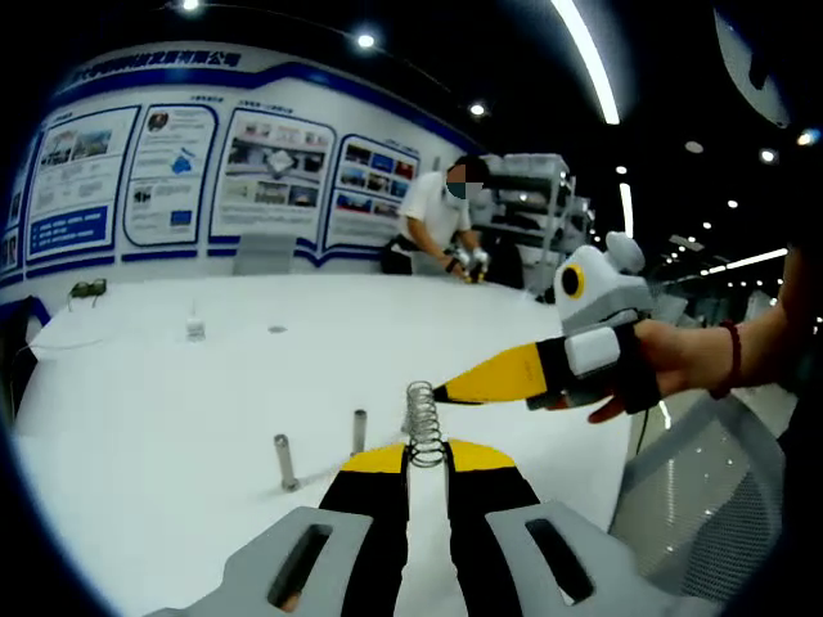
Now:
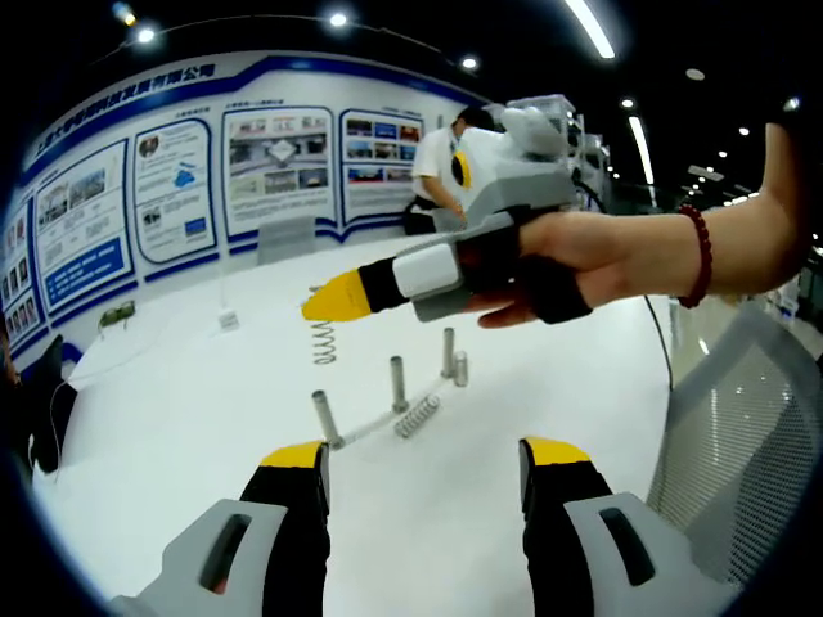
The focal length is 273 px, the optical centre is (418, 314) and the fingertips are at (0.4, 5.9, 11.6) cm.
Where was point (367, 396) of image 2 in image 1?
[325, 443]
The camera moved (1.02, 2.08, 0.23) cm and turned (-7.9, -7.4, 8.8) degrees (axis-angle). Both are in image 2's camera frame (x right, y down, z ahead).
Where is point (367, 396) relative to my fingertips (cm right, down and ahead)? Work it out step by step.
Match in image 1: (325, 443)
Lens distortion: too large to triangulate
Estimated depth ≈ 27.6 cm
Right of the camera ≈ -5.5 cm
Down from the camera ≈ 8.6 cm
Offset = (right, down, depth) - fingertips = (-5.5, 8.6, 27.6) - (0.4, 5.9, 11.6) = (-5.9, 2.7, 16.0) cm
Between the fingers? no
